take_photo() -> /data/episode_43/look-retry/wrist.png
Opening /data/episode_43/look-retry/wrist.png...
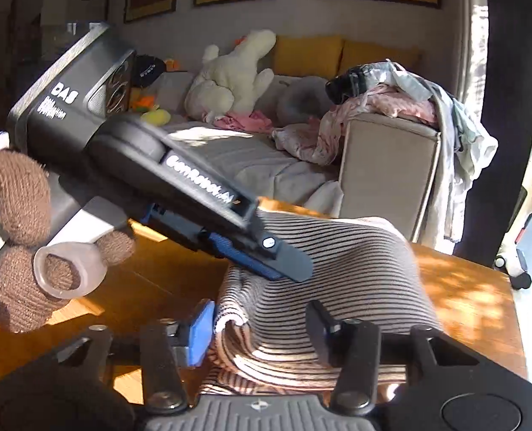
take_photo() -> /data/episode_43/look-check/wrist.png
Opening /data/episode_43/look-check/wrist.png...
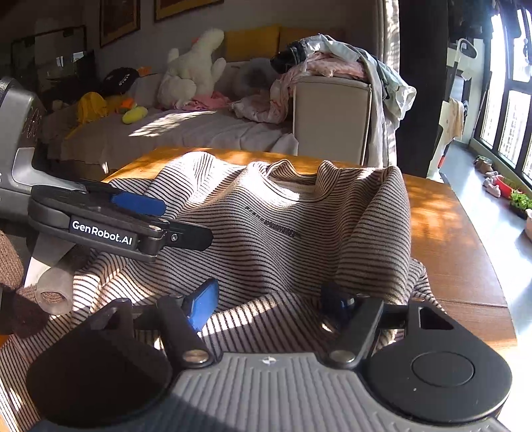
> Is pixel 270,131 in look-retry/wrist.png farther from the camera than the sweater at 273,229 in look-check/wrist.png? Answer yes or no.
yes
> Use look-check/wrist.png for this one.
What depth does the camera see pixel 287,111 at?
81.4cm
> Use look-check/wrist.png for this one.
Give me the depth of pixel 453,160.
207.5cm
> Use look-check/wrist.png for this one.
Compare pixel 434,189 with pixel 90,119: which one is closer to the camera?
pixel 434,189
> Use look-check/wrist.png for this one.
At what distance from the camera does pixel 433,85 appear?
85.7cm
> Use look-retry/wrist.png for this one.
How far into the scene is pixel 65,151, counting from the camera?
13.3cm
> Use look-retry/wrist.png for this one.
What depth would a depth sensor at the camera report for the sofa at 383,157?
75.0cm
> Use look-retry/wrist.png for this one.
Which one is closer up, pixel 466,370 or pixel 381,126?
pixel 466,370
